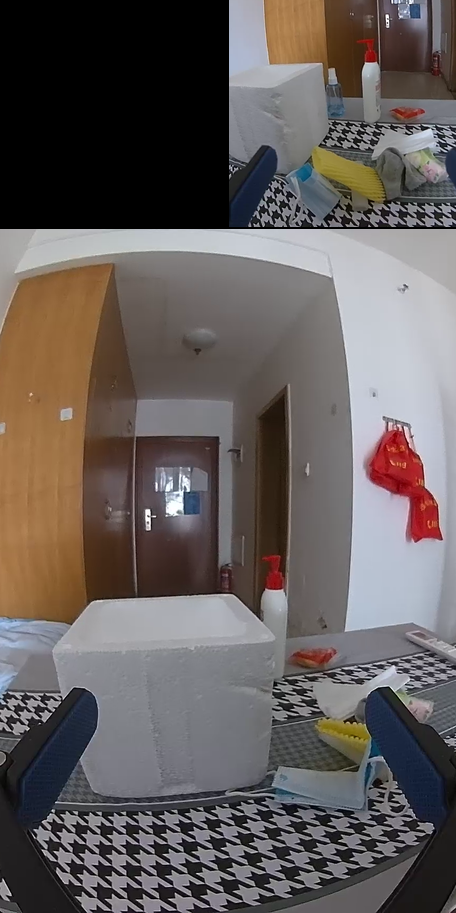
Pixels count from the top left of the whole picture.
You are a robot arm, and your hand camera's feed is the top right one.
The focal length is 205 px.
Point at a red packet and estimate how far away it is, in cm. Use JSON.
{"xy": [407, 113], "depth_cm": 49.1}
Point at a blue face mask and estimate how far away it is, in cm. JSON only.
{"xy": [312, 190], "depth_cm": 21.4}
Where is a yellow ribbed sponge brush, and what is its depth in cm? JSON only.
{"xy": [351, 172], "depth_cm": 26.0}
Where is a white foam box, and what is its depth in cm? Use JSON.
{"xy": [271, 115], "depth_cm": 28.2}
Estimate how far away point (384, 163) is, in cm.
30.4
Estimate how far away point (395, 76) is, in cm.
367.5
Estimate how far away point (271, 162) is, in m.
0.097
